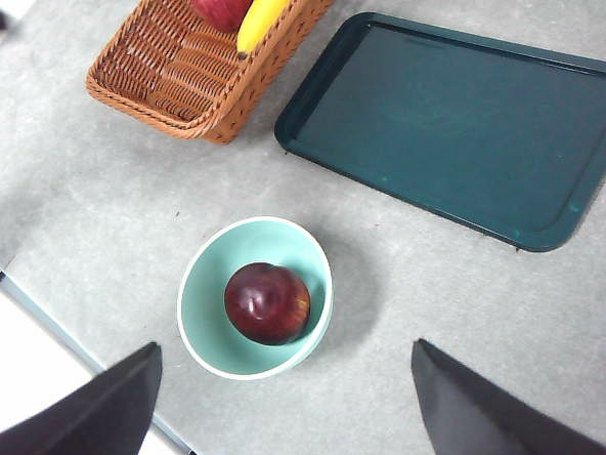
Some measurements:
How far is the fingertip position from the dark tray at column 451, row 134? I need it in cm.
~31.3cm
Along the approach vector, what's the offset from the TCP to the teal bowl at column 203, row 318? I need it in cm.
~21.0cm
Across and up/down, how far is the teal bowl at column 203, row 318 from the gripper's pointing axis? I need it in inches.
2.6in to the left and 4.4in down
